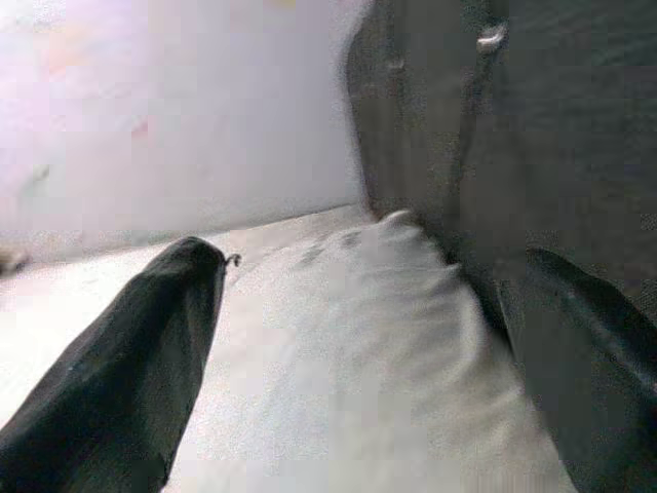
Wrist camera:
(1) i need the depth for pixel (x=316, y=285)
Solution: Depth: 36.9 cm.
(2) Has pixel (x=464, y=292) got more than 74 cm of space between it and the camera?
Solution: No.
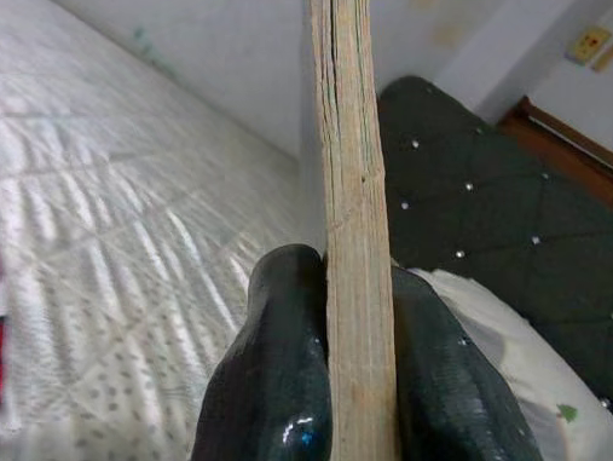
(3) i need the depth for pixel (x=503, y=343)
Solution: Depth: 111.8 cm.
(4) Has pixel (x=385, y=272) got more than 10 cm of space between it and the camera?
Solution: No.
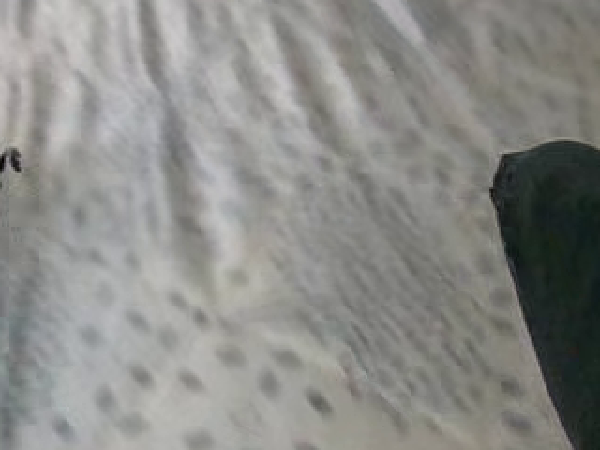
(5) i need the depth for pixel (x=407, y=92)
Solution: Depth: 37.8 cm.
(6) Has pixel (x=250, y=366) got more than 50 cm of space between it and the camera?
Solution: No.
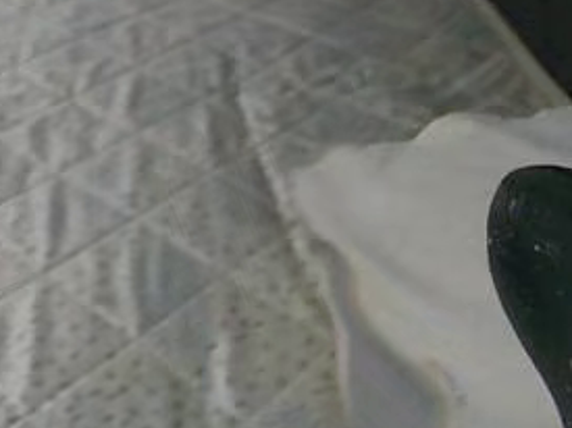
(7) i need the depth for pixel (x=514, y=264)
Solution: Depth: 10.4 cm.
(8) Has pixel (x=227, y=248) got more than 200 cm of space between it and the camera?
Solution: No.
